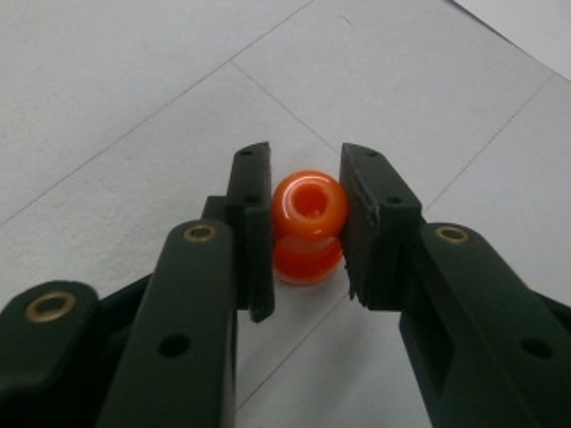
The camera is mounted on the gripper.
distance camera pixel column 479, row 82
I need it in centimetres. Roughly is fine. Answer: 15 centimetres
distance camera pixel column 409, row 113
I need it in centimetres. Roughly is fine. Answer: 14 centimetres
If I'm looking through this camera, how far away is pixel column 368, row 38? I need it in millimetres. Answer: 154 millimetres
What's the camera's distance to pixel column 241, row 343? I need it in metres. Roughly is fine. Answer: 0.11 metres
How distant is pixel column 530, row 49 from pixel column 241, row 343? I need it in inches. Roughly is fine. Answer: 6 inches
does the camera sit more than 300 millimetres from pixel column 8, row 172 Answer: no
